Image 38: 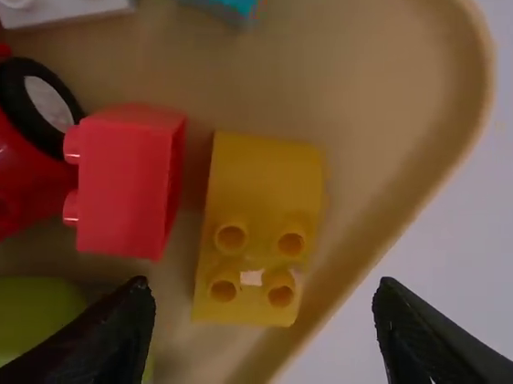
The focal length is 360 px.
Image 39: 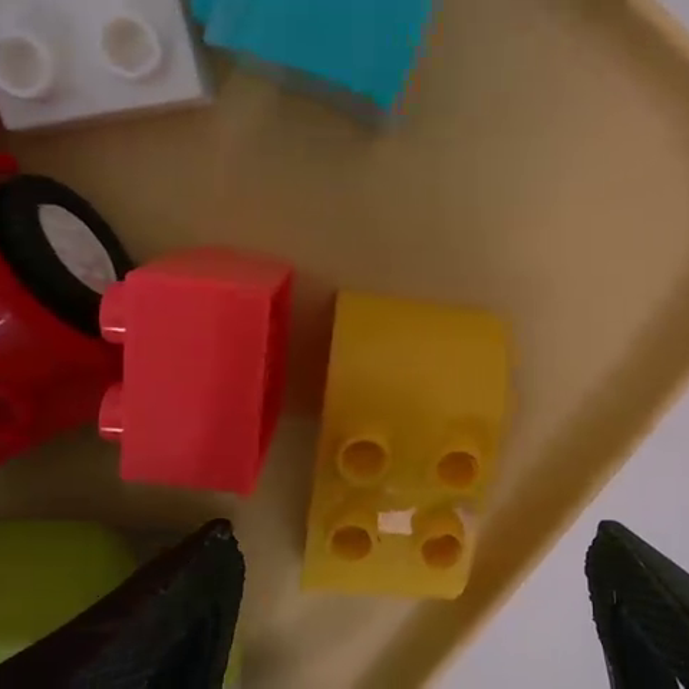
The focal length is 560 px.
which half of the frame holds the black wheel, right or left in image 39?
Left
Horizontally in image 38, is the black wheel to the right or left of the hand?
Left
